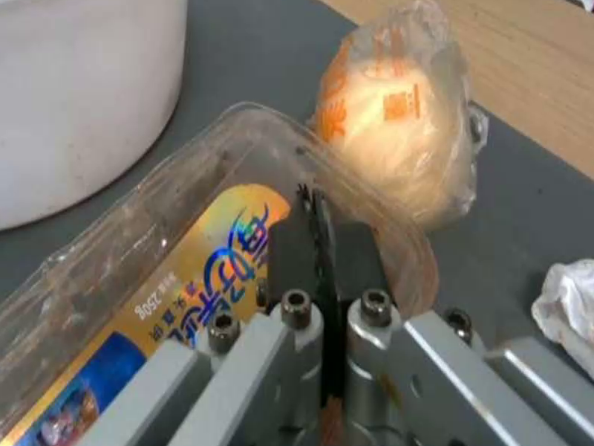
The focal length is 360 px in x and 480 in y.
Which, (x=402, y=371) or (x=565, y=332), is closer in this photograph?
(x=402, y=371)

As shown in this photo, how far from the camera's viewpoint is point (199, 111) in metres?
0.225

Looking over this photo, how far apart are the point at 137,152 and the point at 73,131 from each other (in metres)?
0.042

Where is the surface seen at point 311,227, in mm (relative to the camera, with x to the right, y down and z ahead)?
(5, 1, 124)

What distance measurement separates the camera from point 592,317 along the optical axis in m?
0.156

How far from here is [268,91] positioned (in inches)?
9.61

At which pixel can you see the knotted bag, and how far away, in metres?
(400, 116), 0.163 metres

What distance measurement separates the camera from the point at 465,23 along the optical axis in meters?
0.352

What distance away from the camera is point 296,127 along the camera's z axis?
209 millimetres

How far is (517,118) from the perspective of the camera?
0.276 metres

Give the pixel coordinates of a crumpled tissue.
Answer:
(592, 310)

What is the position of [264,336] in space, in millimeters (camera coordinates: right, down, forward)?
(-7, 18, 77)

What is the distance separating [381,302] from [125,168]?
15.1cm

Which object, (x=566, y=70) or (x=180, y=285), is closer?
(x=180, y=285)

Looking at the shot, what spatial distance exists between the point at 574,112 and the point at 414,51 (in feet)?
0.654

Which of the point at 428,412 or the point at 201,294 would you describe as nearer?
the point at 428,412

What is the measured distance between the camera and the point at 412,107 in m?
0.163

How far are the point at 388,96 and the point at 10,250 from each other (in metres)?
0.180

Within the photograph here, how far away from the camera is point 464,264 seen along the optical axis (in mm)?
190
